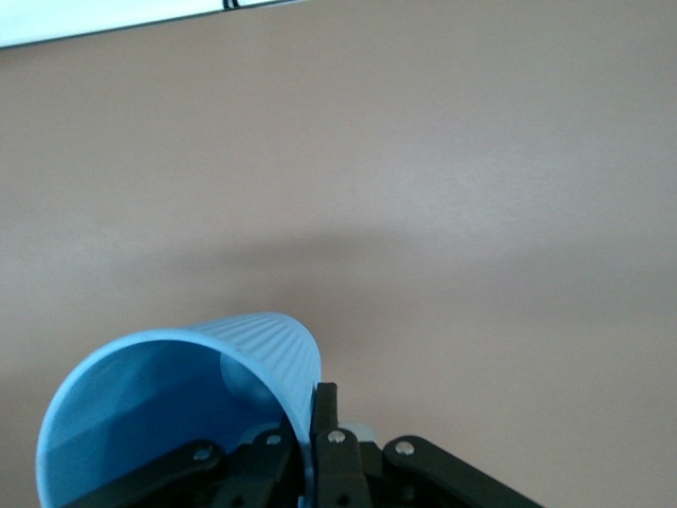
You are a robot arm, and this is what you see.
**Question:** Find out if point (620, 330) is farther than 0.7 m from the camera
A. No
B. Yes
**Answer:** A

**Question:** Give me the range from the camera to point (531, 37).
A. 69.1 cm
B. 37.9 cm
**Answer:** B

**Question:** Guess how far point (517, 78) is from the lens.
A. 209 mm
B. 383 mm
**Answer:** B

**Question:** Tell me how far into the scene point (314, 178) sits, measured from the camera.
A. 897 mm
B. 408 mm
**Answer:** B

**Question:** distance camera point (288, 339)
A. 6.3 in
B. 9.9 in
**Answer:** B

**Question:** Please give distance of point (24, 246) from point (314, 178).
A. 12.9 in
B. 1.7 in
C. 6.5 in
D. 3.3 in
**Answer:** A

